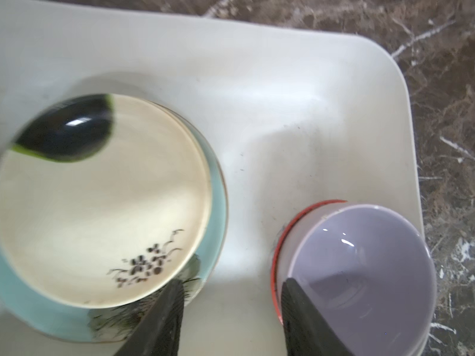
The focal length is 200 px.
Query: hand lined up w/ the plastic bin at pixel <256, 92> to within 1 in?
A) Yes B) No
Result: B
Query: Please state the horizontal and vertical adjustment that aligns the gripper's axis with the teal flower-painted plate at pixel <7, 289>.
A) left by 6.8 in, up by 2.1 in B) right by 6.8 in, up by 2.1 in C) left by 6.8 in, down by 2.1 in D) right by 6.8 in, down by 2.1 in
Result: C
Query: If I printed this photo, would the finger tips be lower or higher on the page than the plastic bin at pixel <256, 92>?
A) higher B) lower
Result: B
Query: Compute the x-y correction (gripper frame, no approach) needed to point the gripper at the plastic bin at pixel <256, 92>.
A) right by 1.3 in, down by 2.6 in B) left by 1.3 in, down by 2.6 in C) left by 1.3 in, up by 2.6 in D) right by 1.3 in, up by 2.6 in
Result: D
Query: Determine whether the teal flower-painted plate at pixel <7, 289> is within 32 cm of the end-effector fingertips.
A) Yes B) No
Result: A
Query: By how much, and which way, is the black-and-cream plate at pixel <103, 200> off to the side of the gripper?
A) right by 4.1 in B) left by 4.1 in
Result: B
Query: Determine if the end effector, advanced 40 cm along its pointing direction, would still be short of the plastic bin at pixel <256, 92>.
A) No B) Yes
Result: A
